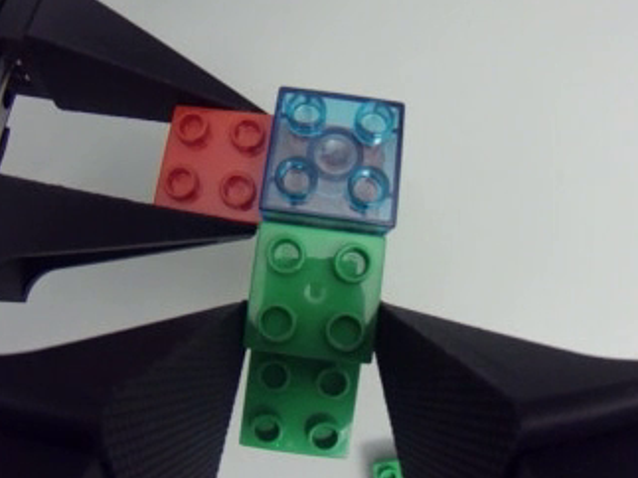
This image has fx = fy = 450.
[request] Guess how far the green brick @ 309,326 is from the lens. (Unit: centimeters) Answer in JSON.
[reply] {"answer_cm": 10}
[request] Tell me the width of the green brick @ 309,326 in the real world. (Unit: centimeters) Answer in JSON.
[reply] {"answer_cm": 3}
